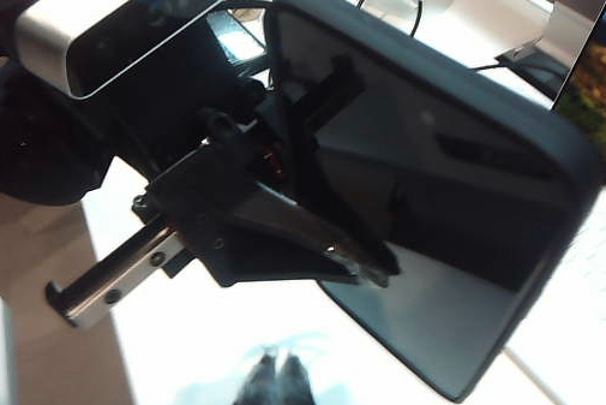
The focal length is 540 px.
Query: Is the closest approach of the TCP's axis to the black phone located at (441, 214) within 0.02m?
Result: Nope
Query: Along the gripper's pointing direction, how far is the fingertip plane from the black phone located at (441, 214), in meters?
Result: 0.041m
